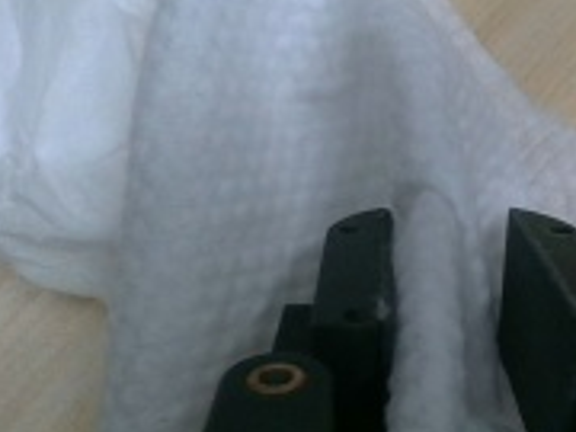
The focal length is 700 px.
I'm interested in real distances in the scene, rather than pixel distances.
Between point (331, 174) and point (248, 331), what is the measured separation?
25mm

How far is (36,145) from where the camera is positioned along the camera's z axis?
10.8cm

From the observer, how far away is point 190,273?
94 millimetres

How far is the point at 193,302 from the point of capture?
93 millimetres

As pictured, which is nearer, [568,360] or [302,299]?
[568,360]

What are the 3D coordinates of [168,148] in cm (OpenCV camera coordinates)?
(-1.6, -0.9, 9.7)

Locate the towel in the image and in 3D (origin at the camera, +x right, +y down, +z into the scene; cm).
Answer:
(254,91), at (-0.4, -1.8, 10.2)

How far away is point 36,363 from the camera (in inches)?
4.67

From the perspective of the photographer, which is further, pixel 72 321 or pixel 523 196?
pixel 72 321

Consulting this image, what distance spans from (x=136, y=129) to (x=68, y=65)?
21mm

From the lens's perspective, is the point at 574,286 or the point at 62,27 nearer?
the point at 574,286

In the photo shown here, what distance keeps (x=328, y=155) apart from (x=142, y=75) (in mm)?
28

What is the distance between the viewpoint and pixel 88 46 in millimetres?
106

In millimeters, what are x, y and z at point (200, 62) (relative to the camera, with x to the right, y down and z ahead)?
(-12, -22, 101)

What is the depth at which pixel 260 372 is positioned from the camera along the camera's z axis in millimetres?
70

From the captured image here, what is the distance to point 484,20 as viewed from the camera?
127 millimetres

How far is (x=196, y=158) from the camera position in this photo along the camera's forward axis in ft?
0.32

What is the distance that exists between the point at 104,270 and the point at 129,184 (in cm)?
1.3
